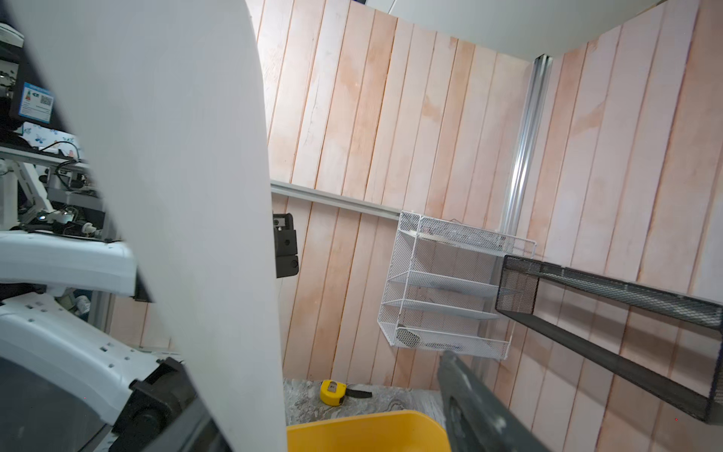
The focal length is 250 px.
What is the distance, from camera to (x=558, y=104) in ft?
2.32

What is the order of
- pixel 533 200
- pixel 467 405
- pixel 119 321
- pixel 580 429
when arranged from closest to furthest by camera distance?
pixel 467 405, pixel 580 429, pixel 119 321, pixel 533 200

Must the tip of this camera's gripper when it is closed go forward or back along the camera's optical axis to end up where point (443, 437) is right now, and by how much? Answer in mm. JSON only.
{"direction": "forward", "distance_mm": 355}

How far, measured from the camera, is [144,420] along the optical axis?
0.30 metres

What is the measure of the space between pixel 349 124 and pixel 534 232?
1.918 feet

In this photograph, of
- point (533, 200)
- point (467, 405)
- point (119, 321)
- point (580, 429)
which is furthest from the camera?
point (533, 200)

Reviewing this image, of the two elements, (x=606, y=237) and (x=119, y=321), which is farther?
(x=119, y=321)

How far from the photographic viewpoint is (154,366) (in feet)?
1.13

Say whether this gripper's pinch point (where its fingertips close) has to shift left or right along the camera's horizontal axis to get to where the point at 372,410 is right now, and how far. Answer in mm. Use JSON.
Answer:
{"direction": "right", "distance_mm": 56}

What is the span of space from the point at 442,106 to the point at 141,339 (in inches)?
39.02

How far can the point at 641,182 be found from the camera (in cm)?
51.2

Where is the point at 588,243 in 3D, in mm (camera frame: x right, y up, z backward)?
(553, -46, -578)

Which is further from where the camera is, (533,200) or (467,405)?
(533,200)

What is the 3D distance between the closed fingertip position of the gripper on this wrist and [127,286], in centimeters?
34.6

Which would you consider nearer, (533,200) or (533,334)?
(533,334)

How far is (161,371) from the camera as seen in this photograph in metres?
0.34

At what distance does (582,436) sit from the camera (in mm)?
522

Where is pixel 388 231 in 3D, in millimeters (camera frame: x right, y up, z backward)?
(114, -23, -704)

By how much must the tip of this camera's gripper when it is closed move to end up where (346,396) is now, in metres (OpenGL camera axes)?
(-0.003, -0.329, -0.495)

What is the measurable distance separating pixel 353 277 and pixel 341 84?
485 millimetres

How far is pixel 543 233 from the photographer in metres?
0.68

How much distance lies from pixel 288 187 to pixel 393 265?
13.28 inches

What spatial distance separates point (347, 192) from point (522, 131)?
1.885ft

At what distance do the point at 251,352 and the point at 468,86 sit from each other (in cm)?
88.4

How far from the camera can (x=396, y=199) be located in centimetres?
71.9

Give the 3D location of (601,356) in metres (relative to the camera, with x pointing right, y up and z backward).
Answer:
(0.447, -0.218, -0.443)

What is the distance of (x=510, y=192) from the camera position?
2.530ft
